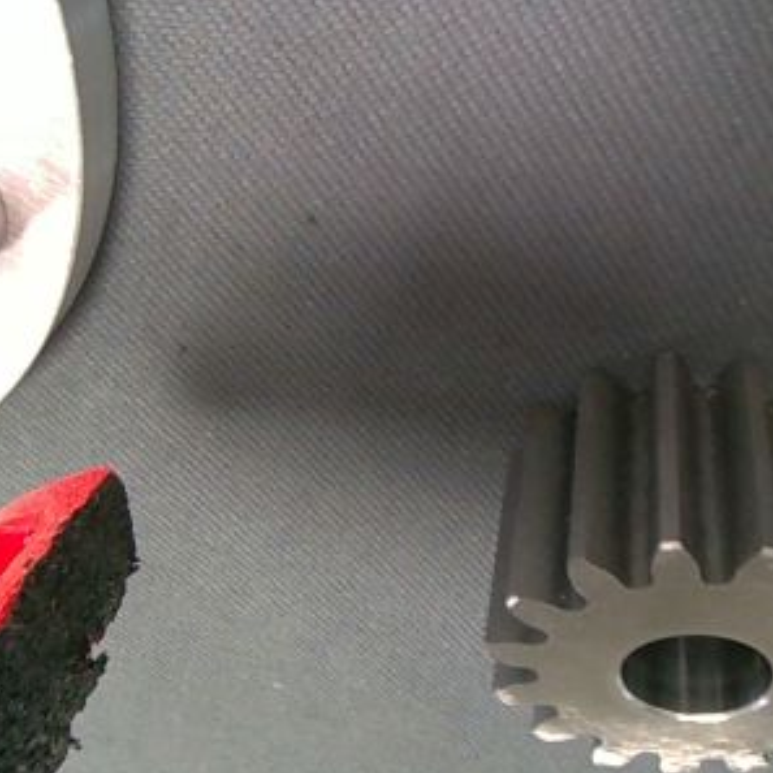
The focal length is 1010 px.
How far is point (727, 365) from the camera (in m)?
0.104
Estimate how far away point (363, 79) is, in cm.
8.7
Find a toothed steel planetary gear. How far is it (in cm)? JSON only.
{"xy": [698, 605], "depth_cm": 8.9}
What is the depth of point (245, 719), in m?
0.156
